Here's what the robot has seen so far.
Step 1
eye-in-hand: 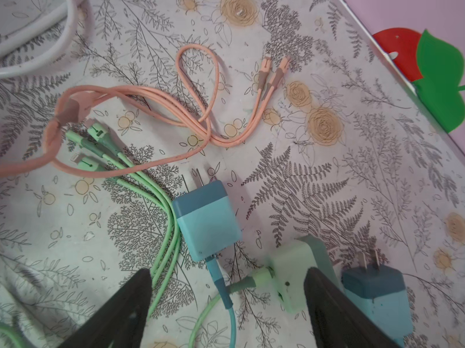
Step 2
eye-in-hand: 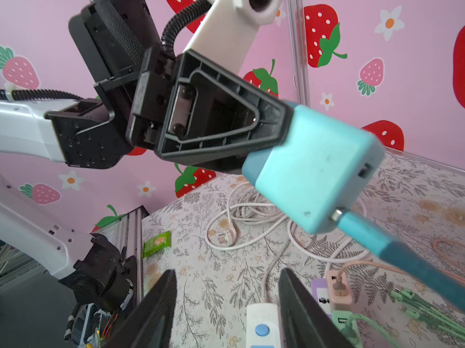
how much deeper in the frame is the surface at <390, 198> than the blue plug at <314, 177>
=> 0.358 m
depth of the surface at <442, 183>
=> 0.423 m
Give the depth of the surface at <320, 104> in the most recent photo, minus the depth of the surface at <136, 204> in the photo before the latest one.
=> 0.580 m
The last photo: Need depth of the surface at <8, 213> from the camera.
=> 0.276 m
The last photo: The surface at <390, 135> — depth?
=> 0.564 m
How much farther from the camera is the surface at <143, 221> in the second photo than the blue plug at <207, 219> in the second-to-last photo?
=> 0.495 m
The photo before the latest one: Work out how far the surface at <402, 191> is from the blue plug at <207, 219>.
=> 0.208 m
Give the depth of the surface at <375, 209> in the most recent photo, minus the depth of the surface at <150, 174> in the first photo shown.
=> 0.256 m
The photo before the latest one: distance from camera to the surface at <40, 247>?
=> 0.145 m
